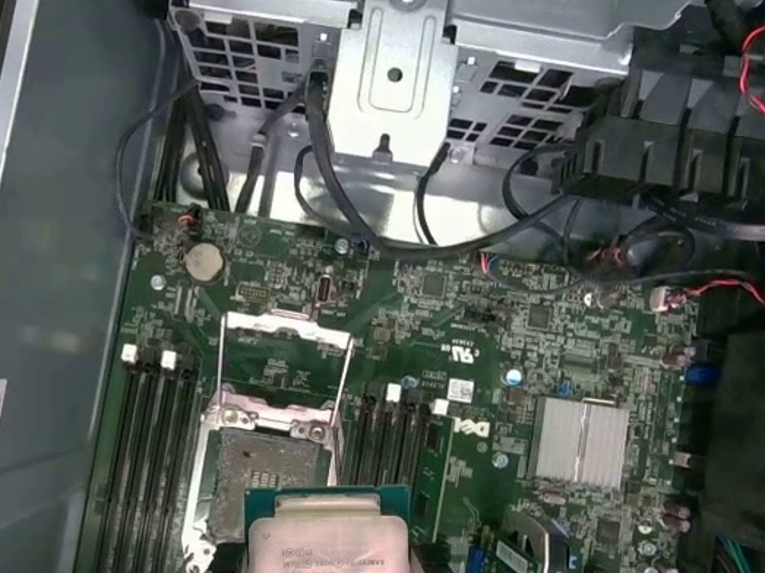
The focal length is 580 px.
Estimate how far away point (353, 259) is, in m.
0.312
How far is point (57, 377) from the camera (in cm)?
25.0
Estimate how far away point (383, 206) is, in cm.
32.8
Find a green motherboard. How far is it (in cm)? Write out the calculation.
Location: (522, 407)
Edge pixels: (104, 408), (669, 485)
Apparent span = sqrt((669 - 104)**2 + (485 - 408)**2) = 570 px
Physical span ~ 30.0 cm
Depth = focal length * physical span / apparent span = 580 * 30.0 / 570 = 30.5 cm
